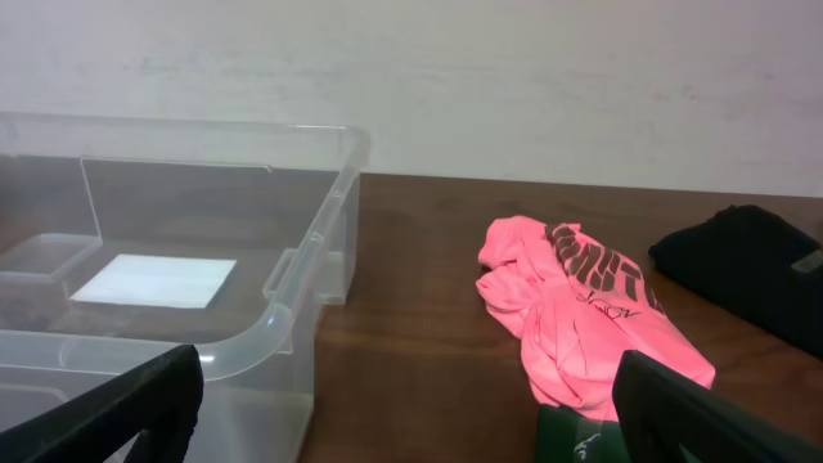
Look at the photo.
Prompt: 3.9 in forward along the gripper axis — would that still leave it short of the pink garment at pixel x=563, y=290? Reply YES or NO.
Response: YES.

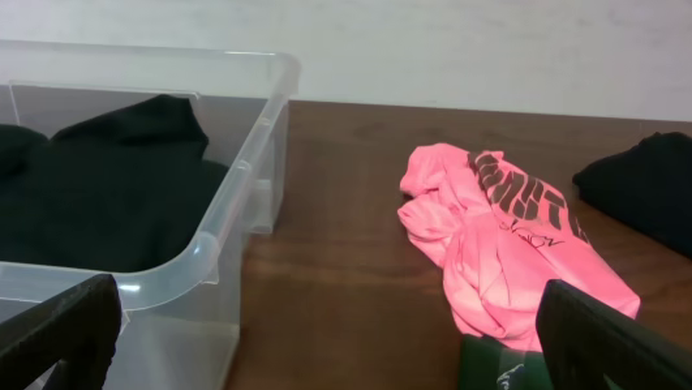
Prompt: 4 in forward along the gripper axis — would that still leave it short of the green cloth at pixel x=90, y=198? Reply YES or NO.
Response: YES.

